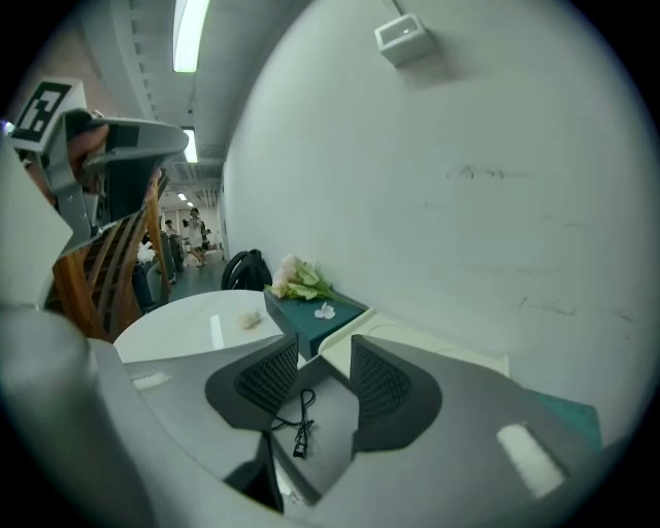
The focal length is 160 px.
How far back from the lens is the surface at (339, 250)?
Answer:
358 millimeters
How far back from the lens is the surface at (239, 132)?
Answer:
1135 millimeters
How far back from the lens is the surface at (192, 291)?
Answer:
2111 millimeters
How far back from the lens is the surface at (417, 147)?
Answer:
185 millimeters
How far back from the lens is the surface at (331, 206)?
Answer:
355 millimeters
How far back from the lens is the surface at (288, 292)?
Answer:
352 millimeters
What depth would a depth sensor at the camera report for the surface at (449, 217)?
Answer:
176 millimeters
